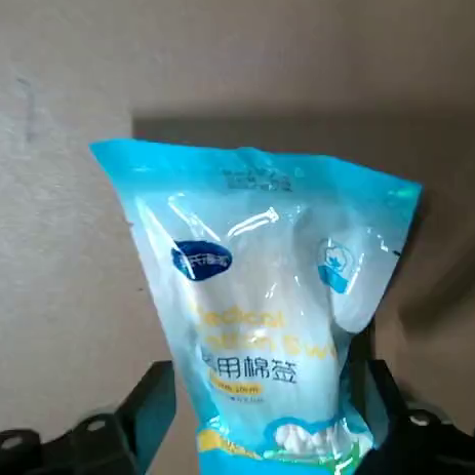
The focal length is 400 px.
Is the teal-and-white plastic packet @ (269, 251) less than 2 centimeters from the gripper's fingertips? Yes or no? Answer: No.
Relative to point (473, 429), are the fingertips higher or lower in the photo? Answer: Higher.
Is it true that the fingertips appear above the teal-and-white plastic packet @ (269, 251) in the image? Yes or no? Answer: No.
